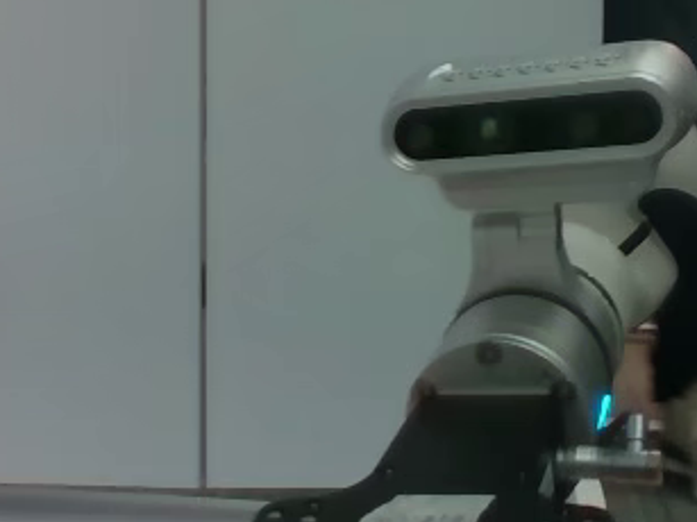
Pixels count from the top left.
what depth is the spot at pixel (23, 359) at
137 cm

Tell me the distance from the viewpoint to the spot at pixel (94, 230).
134 cm

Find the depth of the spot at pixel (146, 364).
135 cm

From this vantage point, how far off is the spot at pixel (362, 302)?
131 cm

